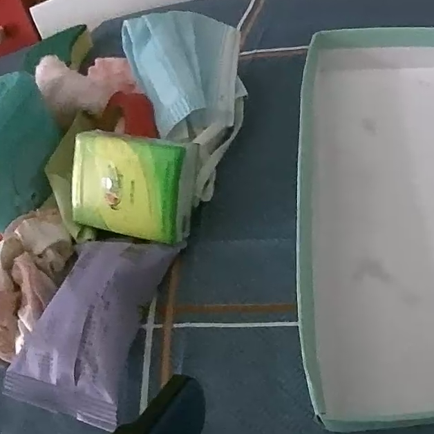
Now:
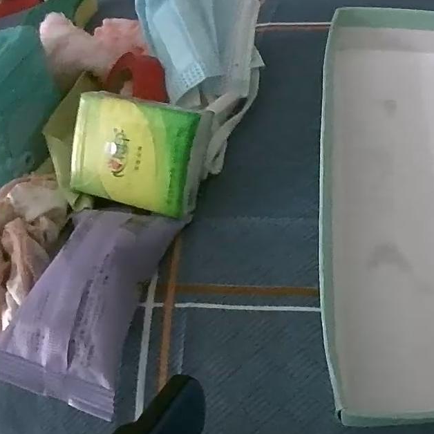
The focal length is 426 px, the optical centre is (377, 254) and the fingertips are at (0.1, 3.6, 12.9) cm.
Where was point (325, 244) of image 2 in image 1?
[303, 260]
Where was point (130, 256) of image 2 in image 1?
[129, 282]
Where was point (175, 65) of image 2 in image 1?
[162, 101]
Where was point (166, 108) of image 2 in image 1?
[155, 144]
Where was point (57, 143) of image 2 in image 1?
[58, 180]
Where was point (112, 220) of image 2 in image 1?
[112, 250]
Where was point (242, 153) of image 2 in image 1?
[232, 180]
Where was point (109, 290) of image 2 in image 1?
[110, 313]
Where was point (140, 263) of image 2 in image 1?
[140, 288]
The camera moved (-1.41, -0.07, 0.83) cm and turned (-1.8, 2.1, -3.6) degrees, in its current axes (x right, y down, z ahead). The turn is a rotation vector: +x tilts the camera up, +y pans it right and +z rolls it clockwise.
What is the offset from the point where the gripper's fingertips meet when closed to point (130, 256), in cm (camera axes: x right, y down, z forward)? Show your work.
In image 1: (129, 282)
Lens distortion: too large to triangulate
Depth by eye ≈ 14.2 cm
Right of the camera ≈ -9.4 cm
Down from the camera ≈ 0.1 cm
Offset = (right, down, depth) − fingertips = (-9.4, 0.1, 14.2) − (0.1, 3.6, 12.9) = (-9.5, -3.5, 1.3) cm
Would closing now pinch that exact spot? no
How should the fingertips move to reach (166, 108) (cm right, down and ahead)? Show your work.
In image 1: (155, 144)
Lens distortion: large, but it has little effect on this depth
Without the rotation = (155, 144) rotated by (1.8, -2.1, 3.6) degrees = (141, 113)
Shift in x = 141 − 166 = -25 px
Pixels from centre = 141 − 377 = -236 px
Depth = (focal length × move right − pixels from centre × move ahead) ÷ shift = (426 × (-1.41) − (-236) × 0.83) ÷ (-25) = (-600.66 − (-195.88)) ÷ (-25) = -404.78 ÷ (-25) = 16.2 cm
Right of the camera ≈ -9.2 cm
Down from the camera ≈ -6.4 cm
Offset = (right, down, depth) − fingertips = (-9.2, -6.4, 16.2) − (0.1, 3.6, 12.9) = (-9.3, -10.0, 3.3) cm
Would closing now pinch that exact spot? no
